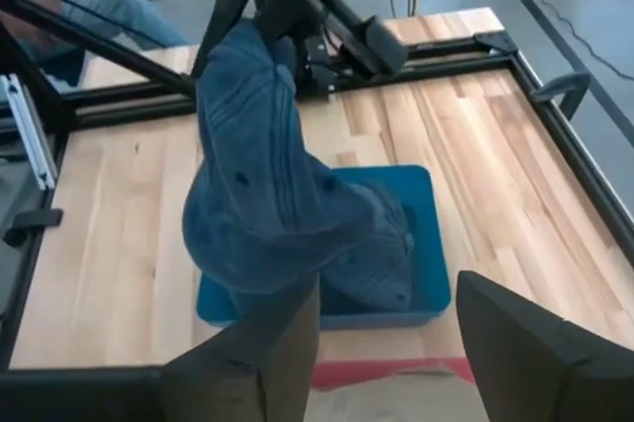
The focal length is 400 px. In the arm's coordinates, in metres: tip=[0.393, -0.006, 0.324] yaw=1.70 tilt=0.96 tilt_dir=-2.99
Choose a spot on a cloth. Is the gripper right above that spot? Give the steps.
Cloth: pixel (278, 218)
Where the gripper would land: (376, 415)
Error right in the picture ≈ -0.061 m
Error up in the picture ≈ 0.095 m
Picture right, in the arm's axes = (cos(yaw), sin(yaw)) = (cos(1.70), sin(1.70)) = (-0.129, 0.992)
Picture up, in the arm's axes = (-sin(yaw), cos(yaw)) = (-0.992, -0.129)
Move = error right × picture right + error up × picture up = -0.061 × (-0.129, 0.992) + 0.095 × (-0.992, -0.129) = (-0.086, -0.073) m
Goal = tip + move = (0.393, -0.006) + (-0.086, -0.073) = (0.307, -0.079) m
Length of the move = √((-0.086)² + (-0.073)²) = 0.113 m
Lined up (within 0.02 m)? 0.113 ≥ 0.02, so no
